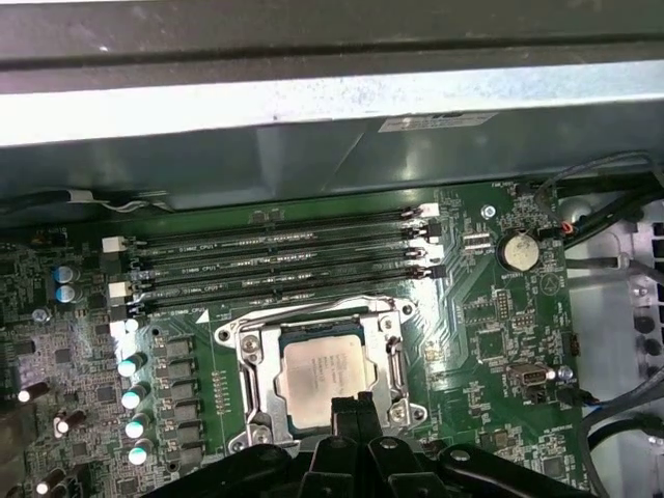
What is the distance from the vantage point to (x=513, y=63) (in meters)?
0.066

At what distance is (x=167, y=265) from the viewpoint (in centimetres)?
19.7

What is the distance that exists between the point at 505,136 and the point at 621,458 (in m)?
0.232

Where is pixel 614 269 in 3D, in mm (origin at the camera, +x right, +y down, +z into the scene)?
(176, 10, 251)

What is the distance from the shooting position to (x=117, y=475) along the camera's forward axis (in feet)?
0.641

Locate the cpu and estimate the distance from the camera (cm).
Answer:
[323,377], 20.2 cm

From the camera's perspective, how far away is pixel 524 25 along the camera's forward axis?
0.065 meters

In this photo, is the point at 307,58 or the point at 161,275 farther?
the point at 161,275

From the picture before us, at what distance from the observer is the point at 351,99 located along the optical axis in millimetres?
62

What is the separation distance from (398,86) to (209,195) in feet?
0.442

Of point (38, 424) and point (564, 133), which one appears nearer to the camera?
point (564, 133)

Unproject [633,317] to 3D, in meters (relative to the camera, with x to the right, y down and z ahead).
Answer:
(0.187, 0.040, 0.251)

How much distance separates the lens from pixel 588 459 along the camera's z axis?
0.734 ft

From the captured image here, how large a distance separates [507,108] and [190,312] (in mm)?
174

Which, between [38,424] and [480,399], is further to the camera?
[480,399]

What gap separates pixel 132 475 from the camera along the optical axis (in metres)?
0.196

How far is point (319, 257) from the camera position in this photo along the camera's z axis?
209mm

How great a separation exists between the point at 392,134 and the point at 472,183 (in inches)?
4.70
